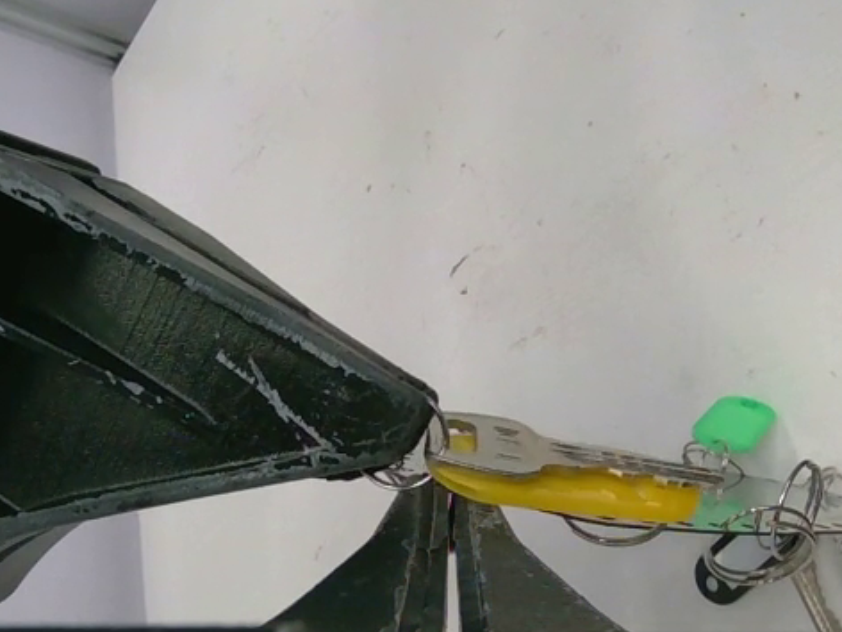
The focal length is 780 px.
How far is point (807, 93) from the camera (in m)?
0.307
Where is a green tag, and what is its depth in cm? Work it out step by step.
Location: (734, 424)
Endpoints: (711, 447), (757, 402)
Span in pixels = sqrt((757 - 711)**2 + (447 - 402)**2) = 64 px
Physical span ~ 2.5 cm
Distance = focal length * physical span / span in pixels = 780 * 2.5 / 64 = 30.5 cm
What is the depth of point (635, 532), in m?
0.353
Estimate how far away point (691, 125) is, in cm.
34.5
